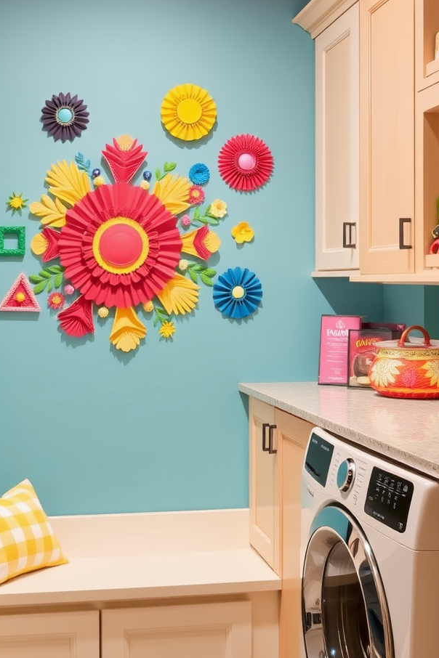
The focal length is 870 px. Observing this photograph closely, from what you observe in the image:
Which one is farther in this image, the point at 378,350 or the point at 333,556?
the point at 378,350

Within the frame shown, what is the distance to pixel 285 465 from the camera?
2.75 meters

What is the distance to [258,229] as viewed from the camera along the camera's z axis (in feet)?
10.8

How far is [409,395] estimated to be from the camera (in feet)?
8.53

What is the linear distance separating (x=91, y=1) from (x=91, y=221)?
0.79 m

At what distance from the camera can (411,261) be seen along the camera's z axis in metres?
2.41

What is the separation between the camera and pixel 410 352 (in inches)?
103

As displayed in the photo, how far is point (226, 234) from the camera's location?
10.7 ft

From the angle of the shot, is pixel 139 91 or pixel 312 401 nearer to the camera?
pixel 312 401

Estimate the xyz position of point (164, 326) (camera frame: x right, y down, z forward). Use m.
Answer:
(-0.20, -0.01, 3.19)

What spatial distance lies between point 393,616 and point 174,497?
1626mm

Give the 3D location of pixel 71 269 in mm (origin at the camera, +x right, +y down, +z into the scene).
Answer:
(-525, -210, 3090)

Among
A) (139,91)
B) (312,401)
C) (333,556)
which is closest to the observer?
(333,556)

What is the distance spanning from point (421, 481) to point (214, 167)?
1.86 meters

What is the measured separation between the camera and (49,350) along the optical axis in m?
3.12

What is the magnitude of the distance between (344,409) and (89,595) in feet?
3.17

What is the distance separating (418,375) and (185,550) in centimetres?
116

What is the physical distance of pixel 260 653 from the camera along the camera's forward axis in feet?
9.22

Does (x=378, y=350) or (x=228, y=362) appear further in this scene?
(x=228, y=362)

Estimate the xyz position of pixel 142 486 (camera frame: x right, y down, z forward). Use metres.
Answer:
(-0.28, 0.58, 3.20)

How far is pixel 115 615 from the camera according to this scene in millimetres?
2710

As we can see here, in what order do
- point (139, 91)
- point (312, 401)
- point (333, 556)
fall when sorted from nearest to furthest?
1. point (333, 556)
2. point (312, 401)
3. point (139, 91)

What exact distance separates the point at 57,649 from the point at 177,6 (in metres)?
2.25
